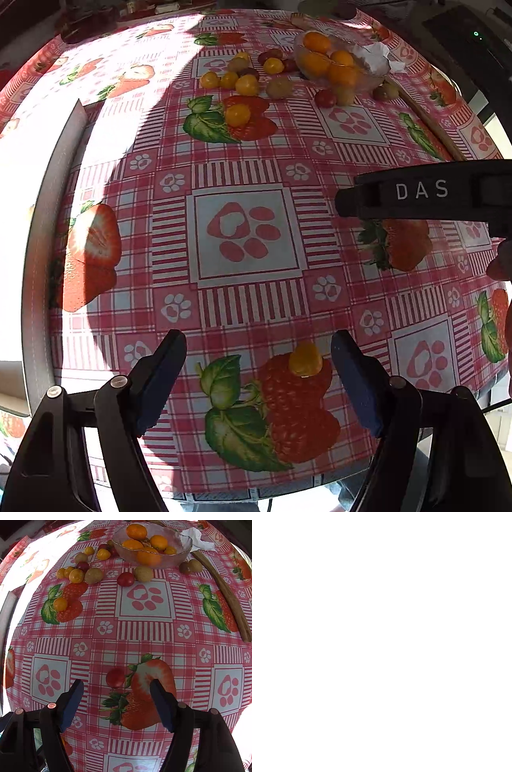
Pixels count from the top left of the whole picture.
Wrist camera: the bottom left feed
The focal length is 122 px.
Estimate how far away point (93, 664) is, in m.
0.139
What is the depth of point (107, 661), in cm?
13.8
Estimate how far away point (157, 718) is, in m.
0.116
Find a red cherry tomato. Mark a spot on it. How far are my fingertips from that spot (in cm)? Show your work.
Where the fingertips would meet: pixel (117, 683), depth ≈ 12.9 cm
Red cherry tomato: pixel (115, 678), depth ≈ 12.2 cm
Ahead = object depth − fingertip depth = 12.2 − 12.9 = -0.7 cm
Right of the fingertips ≈ -0.2 cm
Down from the fingertips ≈ -0.8 cm
Total distance = √(ahead² + right² + down²) = √((-0.7)² + (-0.2)² + (-0.8)²) = 1.1 cm
